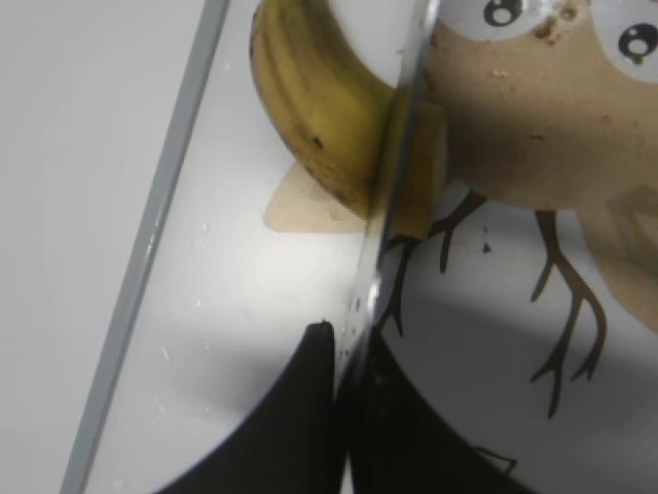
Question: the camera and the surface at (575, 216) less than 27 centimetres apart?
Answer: yes

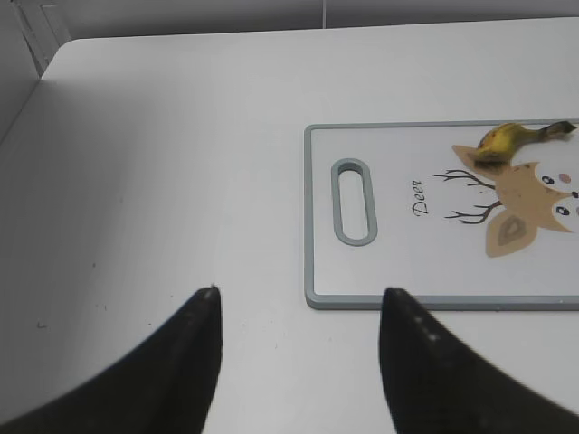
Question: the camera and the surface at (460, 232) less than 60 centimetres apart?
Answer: yes

